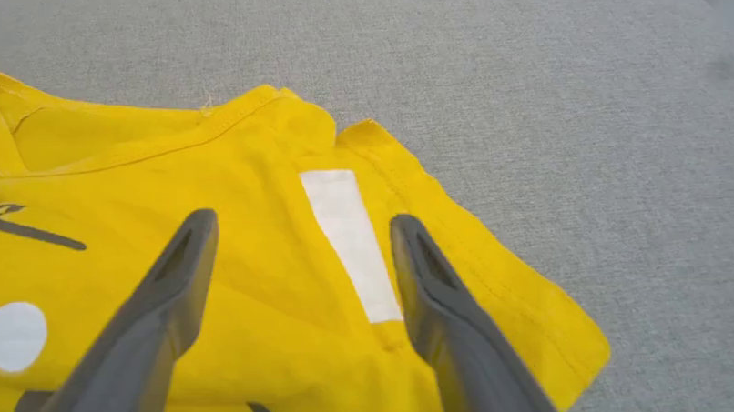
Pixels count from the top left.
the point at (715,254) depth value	0.199m
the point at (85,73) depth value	0.237m
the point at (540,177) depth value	0.213m
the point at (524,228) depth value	0.196m
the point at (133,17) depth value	0.277m
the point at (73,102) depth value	0.213m
